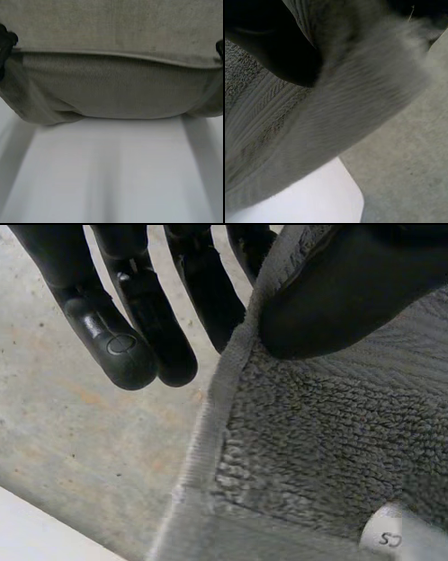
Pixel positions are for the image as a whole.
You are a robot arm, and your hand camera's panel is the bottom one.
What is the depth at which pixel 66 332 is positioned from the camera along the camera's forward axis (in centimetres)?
66.1

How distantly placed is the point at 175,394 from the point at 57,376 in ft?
0.738

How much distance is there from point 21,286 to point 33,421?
257mm

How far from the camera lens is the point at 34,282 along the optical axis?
66.4cm

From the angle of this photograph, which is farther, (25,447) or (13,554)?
(25,447)

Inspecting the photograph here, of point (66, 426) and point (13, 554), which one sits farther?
point (66, 426)

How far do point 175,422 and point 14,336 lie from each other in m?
0.343

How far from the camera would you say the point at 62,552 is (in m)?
0.573

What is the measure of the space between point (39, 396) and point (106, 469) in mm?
187

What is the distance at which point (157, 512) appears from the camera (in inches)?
25.55

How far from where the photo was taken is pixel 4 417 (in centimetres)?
66.3

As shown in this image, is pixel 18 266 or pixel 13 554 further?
pixel 18 266

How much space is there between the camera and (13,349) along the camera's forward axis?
2.187ft

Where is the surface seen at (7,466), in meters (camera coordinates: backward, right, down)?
(-0.660, -0.403, 0.137)

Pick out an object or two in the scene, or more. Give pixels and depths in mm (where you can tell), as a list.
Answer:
- small white label [382, 536]
- concrete floor [32, 407]: 665 mm

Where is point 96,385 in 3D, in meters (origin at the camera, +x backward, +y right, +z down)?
(-0.671, -0.241, -0.014)

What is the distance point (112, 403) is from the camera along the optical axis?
0.669 m

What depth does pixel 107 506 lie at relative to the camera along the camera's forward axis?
2.140 feet
